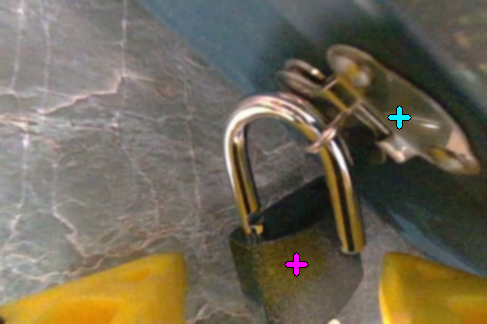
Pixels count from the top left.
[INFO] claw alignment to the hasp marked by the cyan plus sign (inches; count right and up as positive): (+0.7, +1.8)
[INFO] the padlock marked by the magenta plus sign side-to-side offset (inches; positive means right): +0.1
